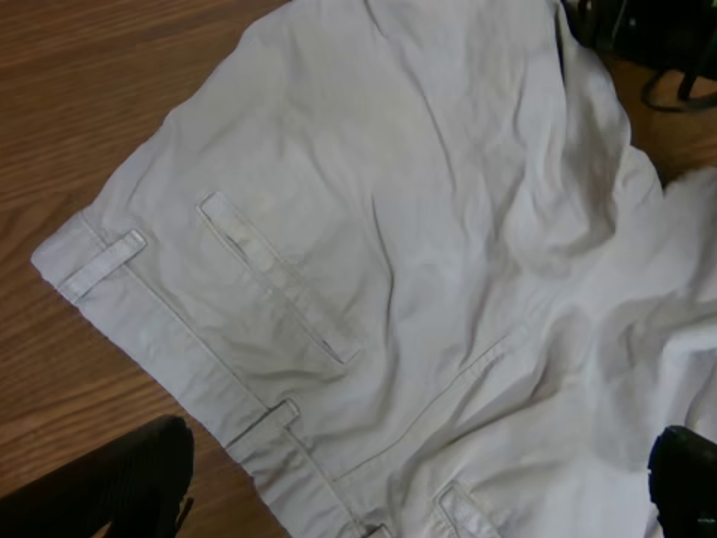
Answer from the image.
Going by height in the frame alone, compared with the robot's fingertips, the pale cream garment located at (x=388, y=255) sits higher.
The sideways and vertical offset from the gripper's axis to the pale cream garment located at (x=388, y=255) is 26 millimeters to the left and 71 millimeters down.
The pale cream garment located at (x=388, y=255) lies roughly 257 millimeters from the fingertips.
